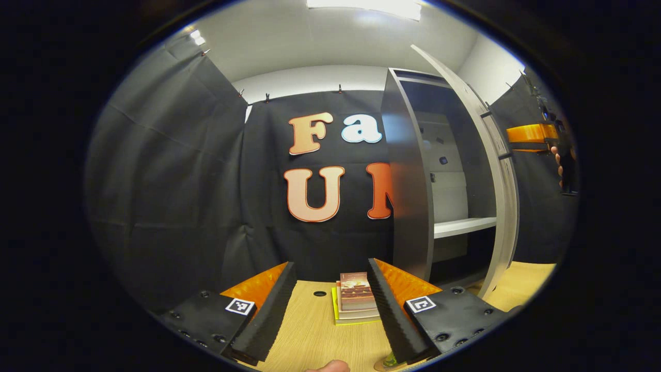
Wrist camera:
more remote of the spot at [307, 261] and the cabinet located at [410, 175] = The spot at [307, 261]
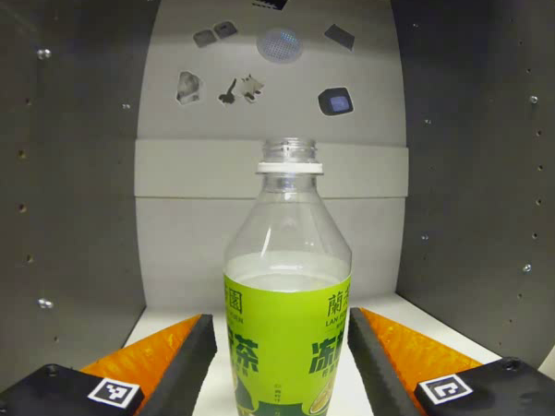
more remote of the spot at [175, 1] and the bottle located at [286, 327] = The spot at [175, 1]
